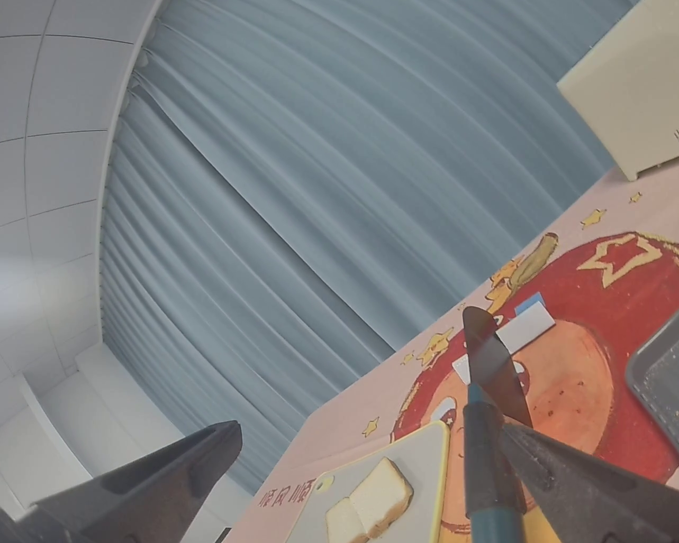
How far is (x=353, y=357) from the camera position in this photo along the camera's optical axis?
1222mm

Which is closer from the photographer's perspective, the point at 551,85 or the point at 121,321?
the point at 551,85

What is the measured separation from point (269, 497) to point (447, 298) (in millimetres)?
869

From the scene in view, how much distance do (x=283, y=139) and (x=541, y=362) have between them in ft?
3.775

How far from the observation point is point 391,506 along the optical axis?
0.181m

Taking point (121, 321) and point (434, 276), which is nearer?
point (434, 276)

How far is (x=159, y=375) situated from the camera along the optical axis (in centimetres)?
227.9

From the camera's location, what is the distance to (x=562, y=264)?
272 mm

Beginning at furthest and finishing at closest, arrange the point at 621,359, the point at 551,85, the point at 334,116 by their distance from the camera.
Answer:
the point at 334,116 > the point at 551,85 > the point at 621,359

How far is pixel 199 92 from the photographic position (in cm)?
116.7

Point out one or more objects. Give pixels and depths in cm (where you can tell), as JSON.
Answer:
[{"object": "bread", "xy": [372, 508], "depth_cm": 19.6}, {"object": "knife", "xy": [496, 478]}, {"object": "toaster", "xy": [669, 76]}]

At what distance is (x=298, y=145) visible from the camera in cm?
104.2

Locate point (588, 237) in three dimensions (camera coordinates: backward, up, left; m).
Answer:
(-0.259, 0.050, -0.306)

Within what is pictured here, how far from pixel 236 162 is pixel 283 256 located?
0.480 meters

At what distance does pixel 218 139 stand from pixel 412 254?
102.2cm

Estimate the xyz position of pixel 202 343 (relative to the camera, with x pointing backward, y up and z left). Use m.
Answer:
(-1.725, -0.470, 0.929)

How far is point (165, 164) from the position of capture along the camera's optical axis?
137.6cm

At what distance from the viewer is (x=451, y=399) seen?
26.8cm
